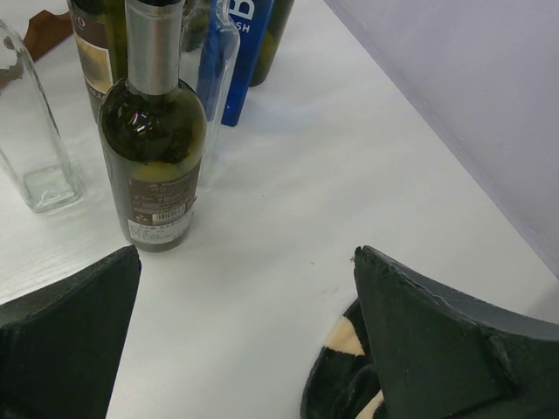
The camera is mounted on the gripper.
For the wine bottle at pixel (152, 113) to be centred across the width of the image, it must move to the right.
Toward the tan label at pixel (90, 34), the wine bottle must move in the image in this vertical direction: up.
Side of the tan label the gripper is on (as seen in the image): right
